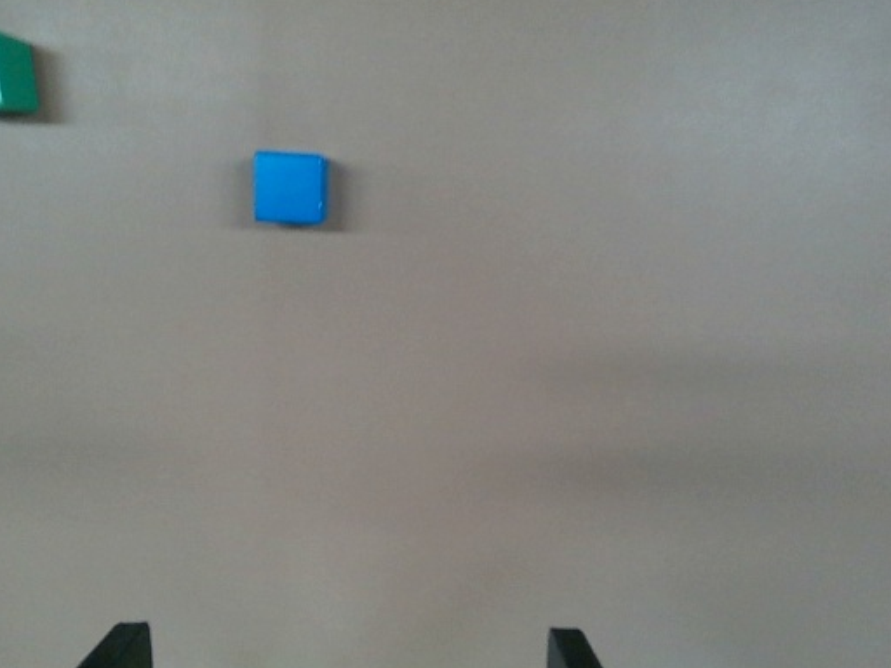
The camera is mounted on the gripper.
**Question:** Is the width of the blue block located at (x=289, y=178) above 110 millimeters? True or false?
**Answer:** false

